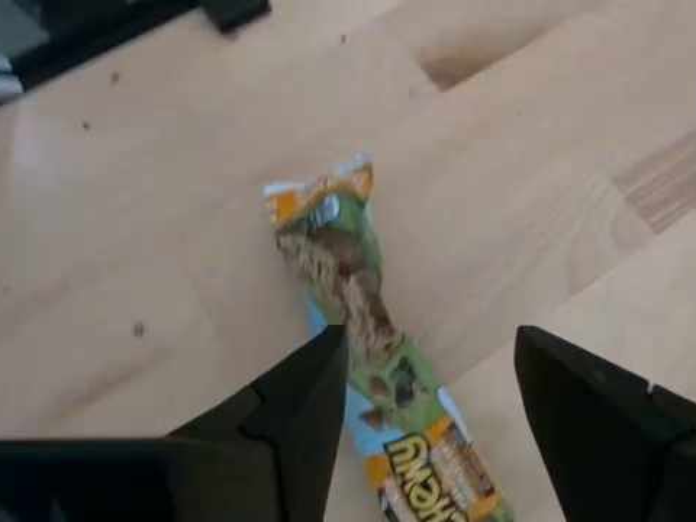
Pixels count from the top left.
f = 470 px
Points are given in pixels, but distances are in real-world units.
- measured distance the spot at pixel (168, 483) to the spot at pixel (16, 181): 20.1 cm
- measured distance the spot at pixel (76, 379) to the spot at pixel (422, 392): 11.9 cm
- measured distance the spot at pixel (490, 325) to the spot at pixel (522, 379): 6.5 cm
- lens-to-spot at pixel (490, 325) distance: 16.2 cm
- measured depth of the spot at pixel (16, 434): 16.4 cm
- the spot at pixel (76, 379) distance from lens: 16.8 cm
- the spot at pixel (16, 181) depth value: 19.3 cm
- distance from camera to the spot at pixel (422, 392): 14.1 cm
